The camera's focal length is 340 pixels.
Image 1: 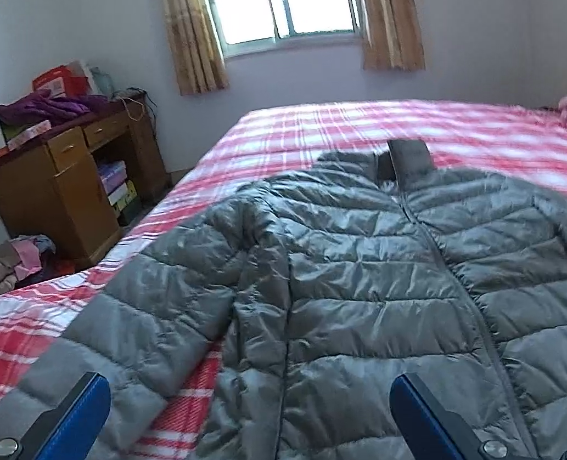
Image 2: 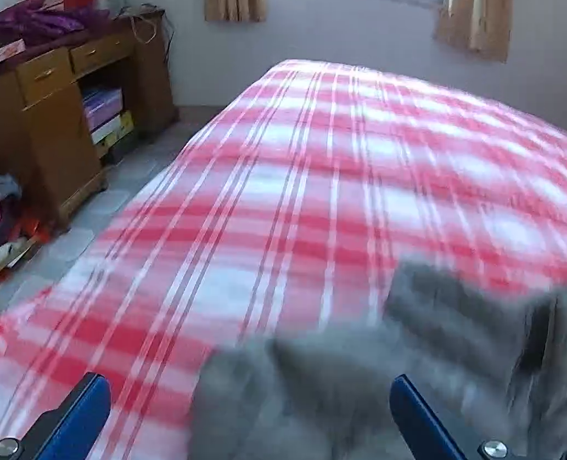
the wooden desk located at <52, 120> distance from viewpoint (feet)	3.5
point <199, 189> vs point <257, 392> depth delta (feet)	0.7
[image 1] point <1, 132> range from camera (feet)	4.0
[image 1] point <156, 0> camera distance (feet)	6.1
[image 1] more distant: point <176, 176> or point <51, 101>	point <176, 176>
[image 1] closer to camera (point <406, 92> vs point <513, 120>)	point <513, 120>
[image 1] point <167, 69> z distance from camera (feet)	7.0
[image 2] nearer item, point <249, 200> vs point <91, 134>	point <249, 200>
